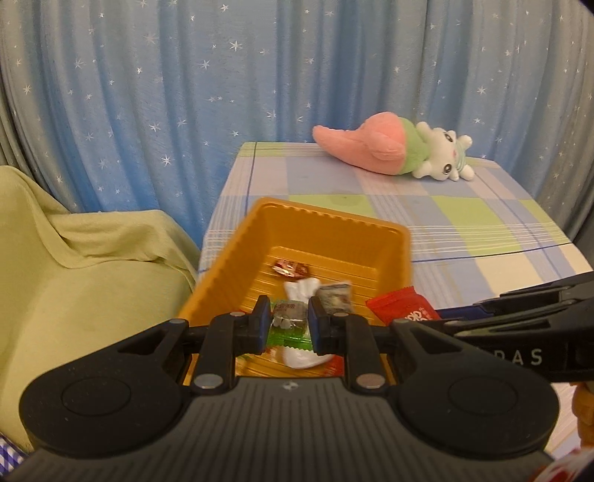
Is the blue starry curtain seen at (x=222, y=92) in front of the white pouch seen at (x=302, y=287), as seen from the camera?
No.
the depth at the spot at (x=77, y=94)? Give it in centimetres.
Roughly 59.4 centimetres.
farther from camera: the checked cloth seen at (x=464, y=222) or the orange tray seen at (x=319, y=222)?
The checked cloth.
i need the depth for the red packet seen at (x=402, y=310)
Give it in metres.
Roughly 0.164 metres.
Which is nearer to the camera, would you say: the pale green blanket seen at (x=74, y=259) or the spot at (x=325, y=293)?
The spot at (x=325, y=293).
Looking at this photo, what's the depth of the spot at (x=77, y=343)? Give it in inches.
Roughly 22.5 inches.
